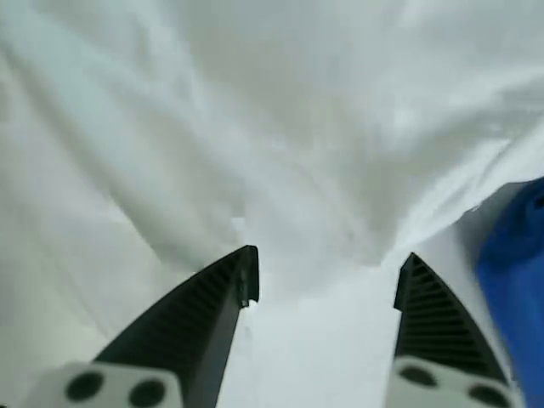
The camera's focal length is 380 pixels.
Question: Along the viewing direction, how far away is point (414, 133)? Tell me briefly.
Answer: 14.4 centimetres from the camera.

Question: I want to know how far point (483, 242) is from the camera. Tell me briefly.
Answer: 16.2 centimetres from the camera.

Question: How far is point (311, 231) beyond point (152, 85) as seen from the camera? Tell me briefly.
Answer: Looks like 2.3 centimetres.

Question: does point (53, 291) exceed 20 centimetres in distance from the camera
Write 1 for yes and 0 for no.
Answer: 0

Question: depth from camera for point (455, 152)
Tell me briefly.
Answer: The camera is 14.7 centimetres from point (455, 152).

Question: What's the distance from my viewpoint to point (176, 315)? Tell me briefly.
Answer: Maybe 9.6 centimetres.

